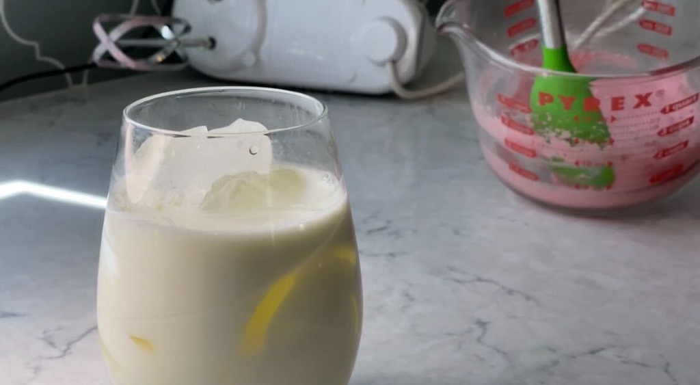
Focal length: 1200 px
Prompt: Are the camera and the ice cube at pixel (256, 191) separated by more than 50 centimeters? (yes/no)
Response: no

Prompt: Depth-wise, point (582, 309) or the glass rim at pixel (223, 89): which comes first? Use a full sentence.
Response: Depth-wise, of point (582, 309) and the glass rim at pixel (223, 89), the nearer is the glass rim at pixel (223, 89).

Prompt: Which is more close to camera, point (660, 280) or point (199, 278)? Use a full sentence.
Response: Between point (660, 280) and point (199, 278), the one more in the foreground is point (199, 278).

Prompt: Range to point (692, 146), in cm? Use a full sentence.
Response: The scene depth at point (692, 146) is 56.0 centimeters.

Prompt: How much is the distance from the glass rim at pixel (223, 89) to the ice cube at pixel (256, 191), in cm? Use a full sentence.
Response: The real-world distance between the glass rim at pixel (223, 89) and the ice cube at pixel (256, 191) is approximately 5.4 centimeters.

